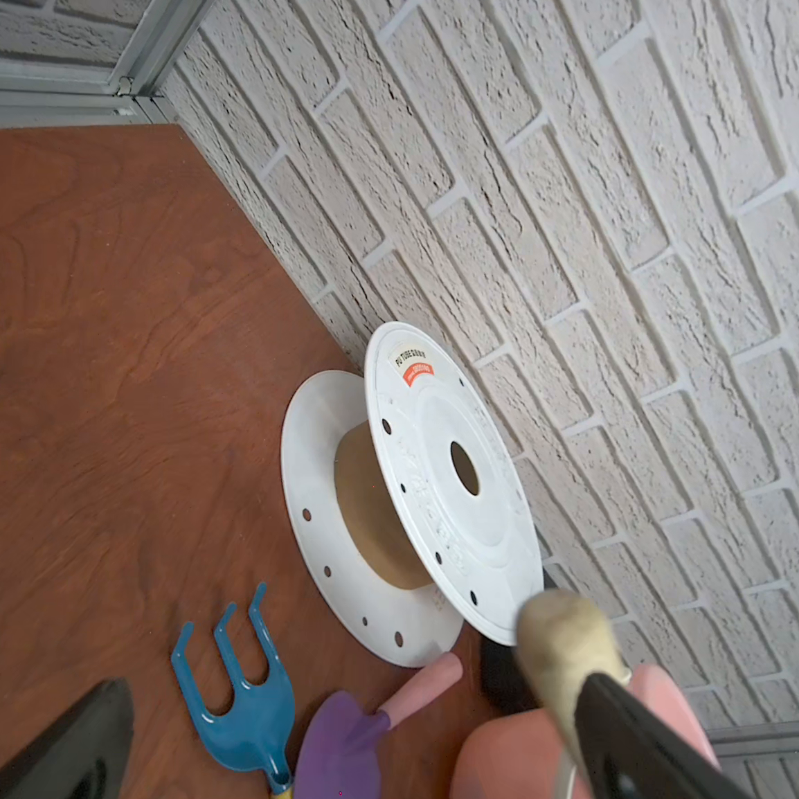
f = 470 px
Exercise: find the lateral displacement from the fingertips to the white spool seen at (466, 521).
Maybe 9.5 cm to the right.
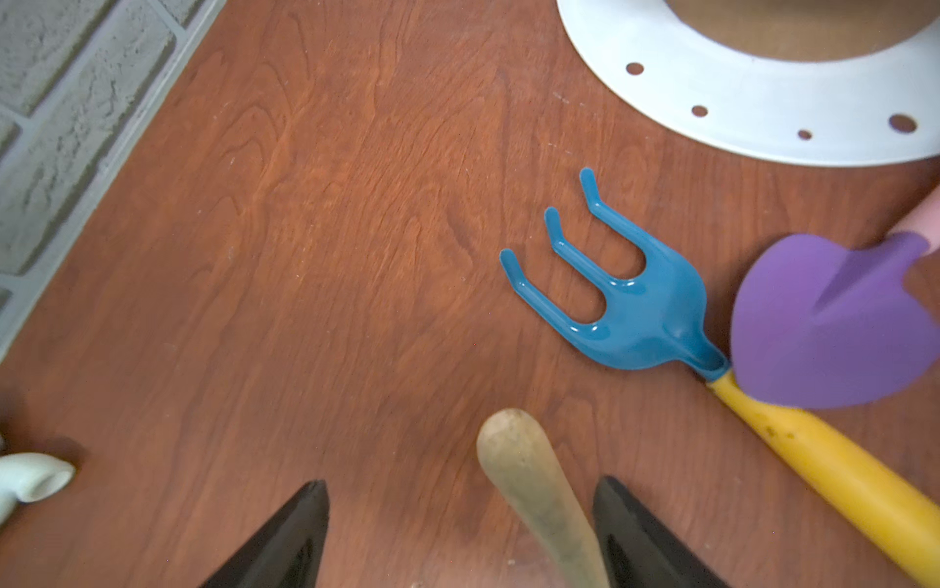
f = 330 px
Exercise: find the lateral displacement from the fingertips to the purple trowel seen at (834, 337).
Maybe 16.8 cm to the right.
